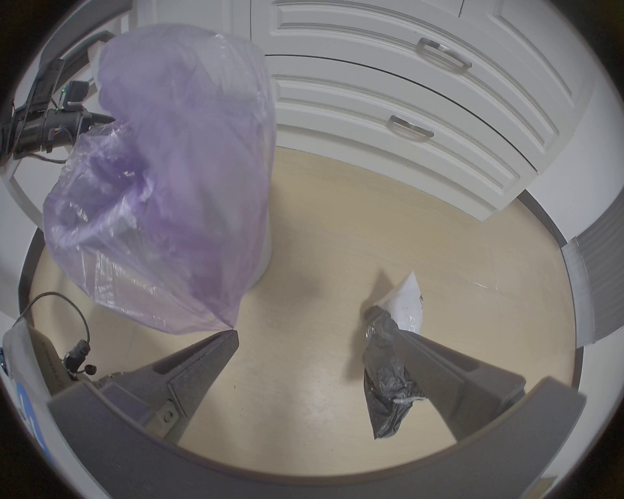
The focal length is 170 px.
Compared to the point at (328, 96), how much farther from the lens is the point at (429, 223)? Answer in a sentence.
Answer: The depth offset of the point at (429, 223) relative to the point at (328, 96) is 3.4 inches.
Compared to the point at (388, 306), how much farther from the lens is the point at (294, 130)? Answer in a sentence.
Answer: The depth offset of the point at (294, 130) relative to the point at (388, 306) is 7.2 inches.
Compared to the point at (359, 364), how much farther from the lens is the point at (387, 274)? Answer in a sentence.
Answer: The depth offset of the point at (387, 274) relative to the point at (359, 364) is 3.1 inches.
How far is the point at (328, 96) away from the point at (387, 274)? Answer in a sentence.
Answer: The 3D distance between the point at (328, 96) and the point at (387, 274) comes to 16.2 inches.
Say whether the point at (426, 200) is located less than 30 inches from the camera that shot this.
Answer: yes
